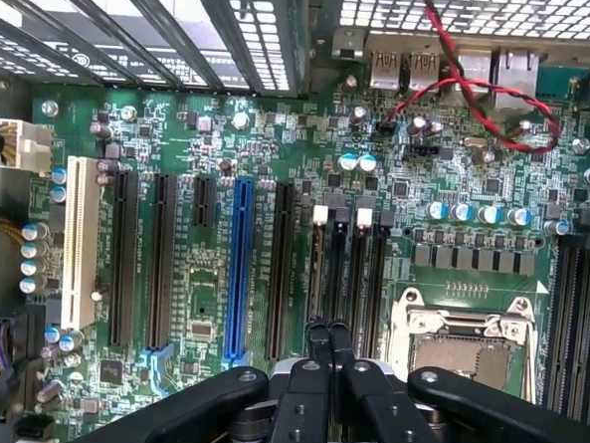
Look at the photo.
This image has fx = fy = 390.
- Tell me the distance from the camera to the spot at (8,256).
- 199 mm
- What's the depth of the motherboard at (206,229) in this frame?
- 203 mm
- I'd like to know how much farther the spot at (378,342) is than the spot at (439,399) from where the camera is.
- 105 mm
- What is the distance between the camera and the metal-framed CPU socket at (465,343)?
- 198 mm
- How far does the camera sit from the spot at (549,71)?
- 181 mm
